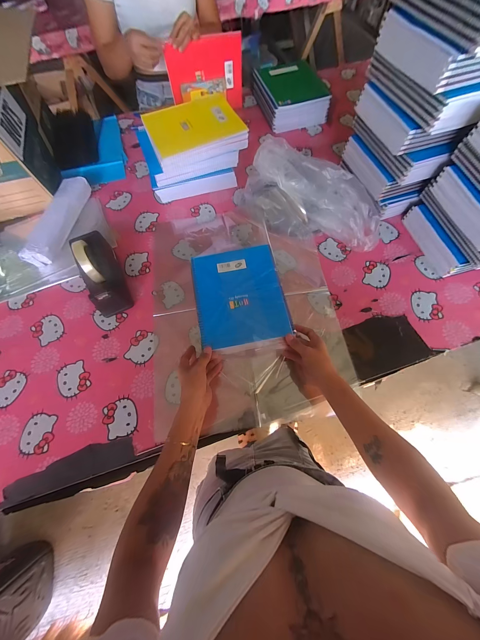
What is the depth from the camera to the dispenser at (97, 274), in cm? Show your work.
Edge pixels: (85, 233), (118, 314)
True size across the view ≈ 21.5 cm
Apparent size = √((118 − 85)² + (314 − 233)²) = 87 px
Focal length ≈ 230 px
Depth = focal length × true size / apparent size = 230 × 21.5 / 87 = 56.8 cm
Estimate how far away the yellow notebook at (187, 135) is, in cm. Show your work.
Edge pixels: (151, 144), (240, 118)
True size across the view ≈ 25.7 cm
Apparent size = √((240 − 151)² + (144 − 118)²) = 93 px
Depth = focal length × true size / apparent size = 230 × 25.7 / 93 = 63.6 cm
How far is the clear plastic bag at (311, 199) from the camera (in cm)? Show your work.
Edge pixels: (247, 170), (378, 232)
True size across the view ≈ 37.9 cm
Apparent size = √((378 − 247)² + (232 − 170)²) = 145 px
Depth = focal length × true size / apparent size = 230 × 37.9 / 145 = 60.1 cm
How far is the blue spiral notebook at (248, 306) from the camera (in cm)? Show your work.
Edge pixels: (232, 250), (249, 349)
True size across the view ≈ 23.8 cm
Apparent size = √((249 − 232)² + (349 − 250)²) = 100 px
Depth = focal length × true size / apparent size = 230 × 23.8 / 100 = 54.7 cm
